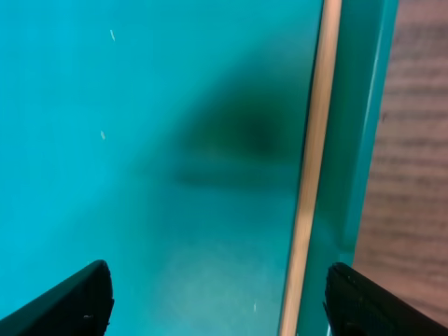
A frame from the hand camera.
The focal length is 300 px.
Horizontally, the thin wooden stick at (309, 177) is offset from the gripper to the right.
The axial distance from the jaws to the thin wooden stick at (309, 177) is 33 mm.
